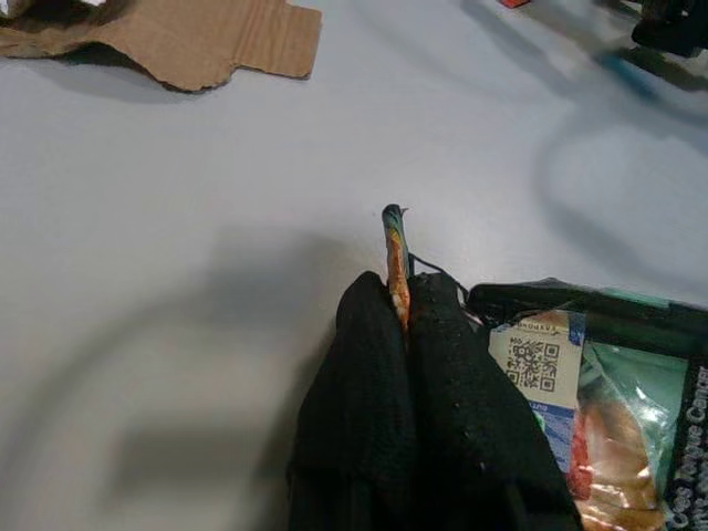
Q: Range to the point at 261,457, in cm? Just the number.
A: 10.2
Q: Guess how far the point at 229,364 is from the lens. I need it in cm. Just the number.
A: 11.0
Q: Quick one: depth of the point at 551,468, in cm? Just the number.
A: 6.0
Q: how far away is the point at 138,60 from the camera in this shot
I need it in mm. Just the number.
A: 146
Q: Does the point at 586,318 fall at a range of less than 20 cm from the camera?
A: yes
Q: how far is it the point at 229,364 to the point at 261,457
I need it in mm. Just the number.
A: 23
